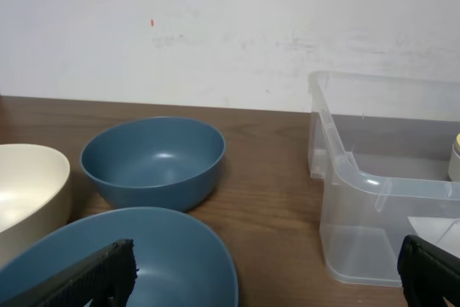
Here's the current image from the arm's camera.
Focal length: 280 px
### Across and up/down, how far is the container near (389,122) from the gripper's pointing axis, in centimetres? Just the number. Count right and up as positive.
(+20.4, -7.6)

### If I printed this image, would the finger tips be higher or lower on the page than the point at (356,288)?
higher

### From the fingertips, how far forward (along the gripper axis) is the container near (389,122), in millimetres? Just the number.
348

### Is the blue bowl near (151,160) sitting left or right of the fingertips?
left

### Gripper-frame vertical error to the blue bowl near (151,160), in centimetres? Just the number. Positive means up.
-11.3

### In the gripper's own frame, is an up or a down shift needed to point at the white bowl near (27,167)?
down

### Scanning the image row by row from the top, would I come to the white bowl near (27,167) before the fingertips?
yes

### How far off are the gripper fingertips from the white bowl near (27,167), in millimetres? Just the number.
371

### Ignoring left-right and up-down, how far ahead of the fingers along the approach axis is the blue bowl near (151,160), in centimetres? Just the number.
28.5

